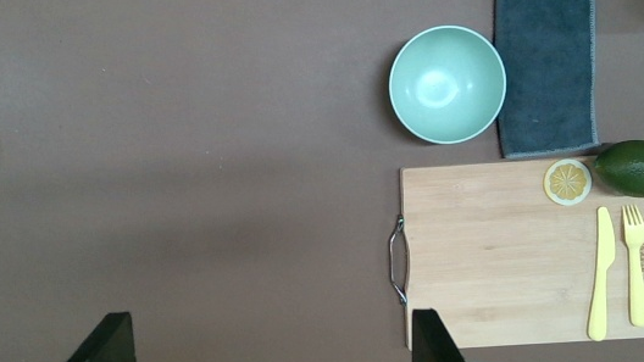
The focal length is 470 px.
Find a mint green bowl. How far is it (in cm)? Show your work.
Position in the image: (447, 77)
Endpoints: (447, 26), (447, 143)
Apparent span = 143 - 26 = 117 px
Physical span ≈ 13.5 cm
Depth = focal length * physical span / apparent span = 470 * 13.5 / 117 = 54.2 cm
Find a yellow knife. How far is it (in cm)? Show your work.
Position in the image: (604, 259)
Endpoints: (597, 340), (608, 209)
Apparent span = sqrt((608 - 597)^2 + (340 - 209)^2) = 131 px
Physical span ≈ 16.9 cm
Depth = focal length * physical span / apparent span = 470 * 16.9 / 131 = 60.6 cm
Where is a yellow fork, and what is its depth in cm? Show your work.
Position in the image: (634, 228)
Endpoints: (633, 205), (642, 325)
Apparent span = sqrt((642 - 633)^2 + (325 - 205)^2) = 120 px
Physical span ≈ 15.6 cm
Depth = focal length * physical span / apparent span = 470 * 15.6 / 120 = 61.1 cm
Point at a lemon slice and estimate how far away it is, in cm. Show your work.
Position in the image: (566, 179)
Endpoints: (544, 182), (590, 182)
Apparent span = 590 - 544 = 46 px
Physical span ≈ 5.8 cm
Depth = focal length * physical span / apparent span = 470 * 5.8 / 46 = 59.3 cm
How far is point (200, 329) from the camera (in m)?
0.608
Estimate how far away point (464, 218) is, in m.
0.588
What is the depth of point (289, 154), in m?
0.590
